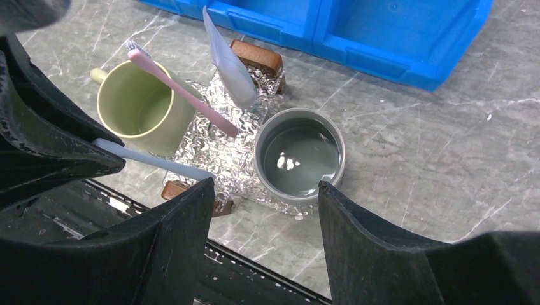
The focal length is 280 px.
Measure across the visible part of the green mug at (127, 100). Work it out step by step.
Real size: about 12.7 cm
Opposite edges: (91, 77), (183, 136)
Size in the image = sqrt((183 - 91)^2 + (136 - 77)^2) = 109 px
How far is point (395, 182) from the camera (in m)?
0.336
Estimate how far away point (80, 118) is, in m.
0.148
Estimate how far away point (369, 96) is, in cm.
35.8
